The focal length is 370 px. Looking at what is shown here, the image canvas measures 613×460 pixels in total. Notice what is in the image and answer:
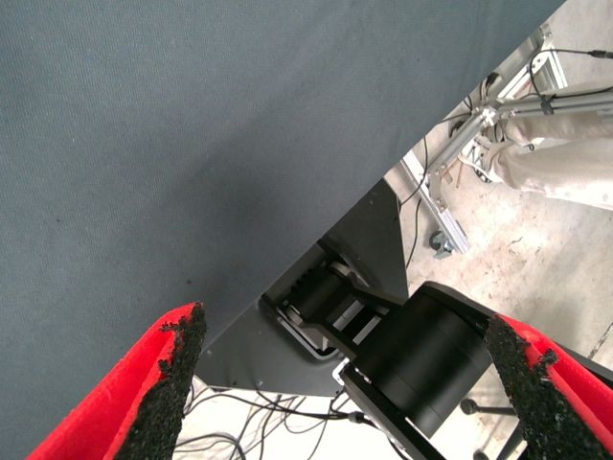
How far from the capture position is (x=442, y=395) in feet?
1.38

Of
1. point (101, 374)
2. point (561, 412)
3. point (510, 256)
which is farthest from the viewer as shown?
point (510, 256)

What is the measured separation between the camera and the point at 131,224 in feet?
0.49

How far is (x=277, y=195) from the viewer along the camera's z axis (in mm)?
173

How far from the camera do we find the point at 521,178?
4.198ft

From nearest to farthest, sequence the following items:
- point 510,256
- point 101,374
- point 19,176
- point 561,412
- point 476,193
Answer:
point 561,412 < point 19,176 < point 101,374 < point 476,193 < point 510,256

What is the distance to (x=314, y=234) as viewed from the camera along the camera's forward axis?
185 mm

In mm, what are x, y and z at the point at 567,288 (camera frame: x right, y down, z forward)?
(1332, 289, 1929)

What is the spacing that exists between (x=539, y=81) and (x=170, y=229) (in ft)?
5.22

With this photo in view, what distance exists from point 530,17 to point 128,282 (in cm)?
25.7

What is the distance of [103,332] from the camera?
0.15 m

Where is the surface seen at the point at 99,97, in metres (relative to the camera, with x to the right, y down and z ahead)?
(-0.079, -0.050, 0.136)

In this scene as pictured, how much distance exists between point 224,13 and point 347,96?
64 mm

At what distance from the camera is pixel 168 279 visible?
159 mm

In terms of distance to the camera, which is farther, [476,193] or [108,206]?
[476,193]

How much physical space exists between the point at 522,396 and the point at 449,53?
17.9cm

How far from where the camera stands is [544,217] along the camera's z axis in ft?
5.66

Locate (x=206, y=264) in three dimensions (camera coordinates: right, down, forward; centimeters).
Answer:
(-4.7, 1.4, 16.5)

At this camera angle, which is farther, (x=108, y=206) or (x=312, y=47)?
(x=312, y=47)

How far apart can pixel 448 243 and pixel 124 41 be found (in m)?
1.39

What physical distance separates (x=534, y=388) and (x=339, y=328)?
2.289 feet

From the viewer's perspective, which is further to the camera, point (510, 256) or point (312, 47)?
point (510, 256)

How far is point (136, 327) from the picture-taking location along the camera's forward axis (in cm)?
15.7
